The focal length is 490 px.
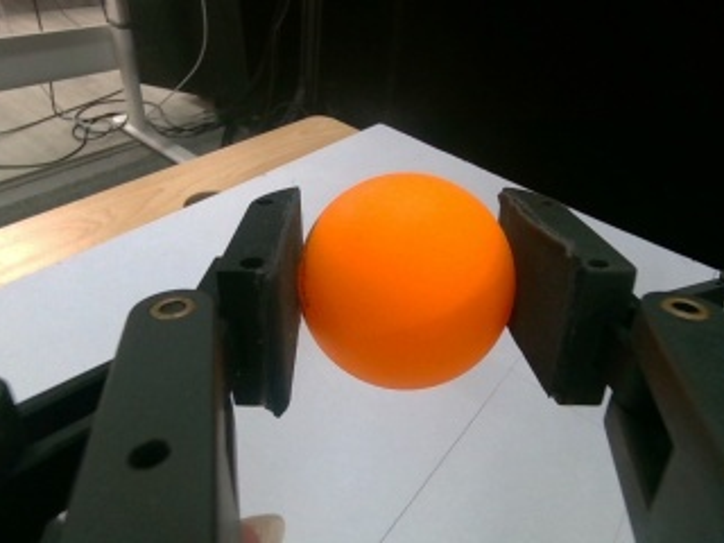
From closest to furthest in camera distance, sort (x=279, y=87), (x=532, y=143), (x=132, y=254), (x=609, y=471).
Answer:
(x=609, y=471) < (x=132, y=254) < (x=532, y=143) < (x=279, y=87)

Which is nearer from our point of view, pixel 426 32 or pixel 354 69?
pixel 426 32

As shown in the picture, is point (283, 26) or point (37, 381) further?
point (283, 26)

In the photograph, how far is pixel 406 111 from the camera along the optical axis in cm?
151.8

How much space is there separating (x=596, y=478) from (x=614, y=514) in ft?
0.067

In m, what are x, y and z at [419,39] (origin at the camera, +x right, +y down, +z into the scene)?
(0.162, -0.650, 1.368)

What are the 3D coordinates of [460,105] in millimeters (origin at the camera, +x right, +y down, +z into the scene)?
(270, -457, 1342)

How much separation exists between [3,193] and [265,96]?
0.926m

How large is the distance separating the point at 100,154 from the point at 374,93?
3.505 feet

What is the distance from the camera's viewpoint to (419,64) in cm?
140.5

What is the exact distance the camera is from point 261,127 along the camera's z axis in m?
1.956

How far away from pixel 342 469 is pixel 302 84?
150.4cm

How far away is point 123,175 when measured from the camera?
1.758 m

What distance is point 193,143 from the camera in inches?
78.39

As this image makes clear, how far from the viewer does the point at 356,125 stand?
164.7 centimetres

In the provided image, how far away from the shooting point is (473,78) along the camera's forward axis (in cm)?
127.6

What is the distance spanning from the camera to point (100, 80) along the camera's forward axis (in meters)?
2.369
